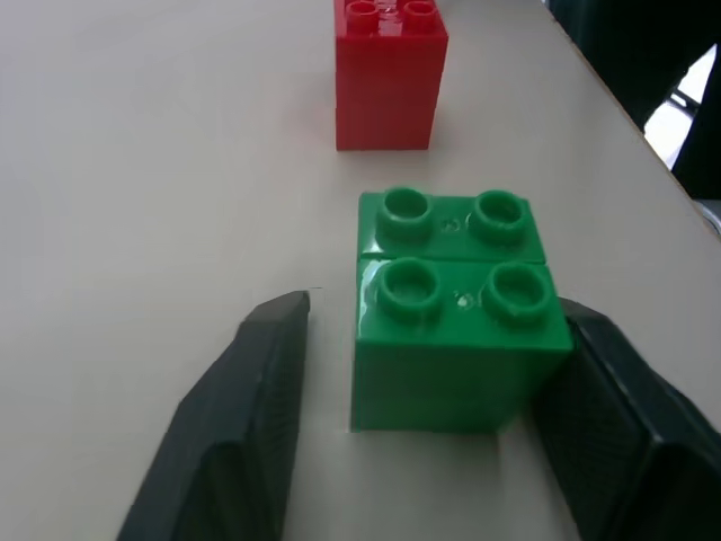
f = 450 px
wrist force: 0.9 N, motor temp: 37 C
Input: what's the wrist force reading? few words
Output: 0.9 N
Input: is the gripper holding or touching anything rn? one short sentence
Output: A green studded block is between the fingers, but there's a gap on the left so it doesn't look firmly gripped.
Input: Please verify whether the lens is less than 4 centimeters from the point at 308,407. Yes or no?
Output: No
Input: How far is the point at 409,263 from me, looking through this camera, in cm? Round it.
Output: 7
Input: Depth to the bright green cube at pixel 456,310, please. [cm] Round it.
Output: 7
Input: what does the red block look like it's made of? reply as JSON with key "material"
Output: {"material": "plastic"}
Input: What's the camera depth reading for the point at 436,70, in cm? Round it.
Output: 12
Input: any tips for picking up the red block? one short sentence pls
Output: Grip it by its flat sides, below the studs, with light even pressure.
